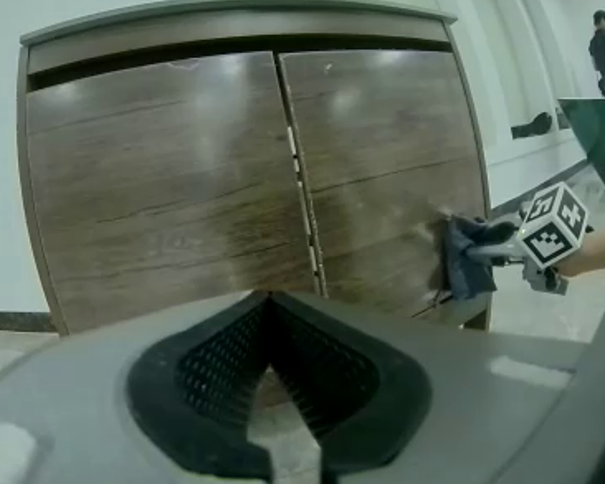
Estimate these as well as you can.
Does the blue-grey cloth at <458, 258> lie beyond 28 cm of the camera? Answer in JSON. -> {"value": true}
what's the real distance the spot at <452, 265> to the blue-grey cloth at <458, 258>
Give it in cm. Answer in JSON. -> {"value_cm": 1.7}
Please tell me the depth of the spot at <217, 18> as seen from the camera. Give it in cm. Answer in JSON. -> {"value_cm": 23.0}
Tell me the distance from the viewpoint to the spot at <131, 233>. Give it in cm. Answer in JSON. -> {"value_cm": 26.7}
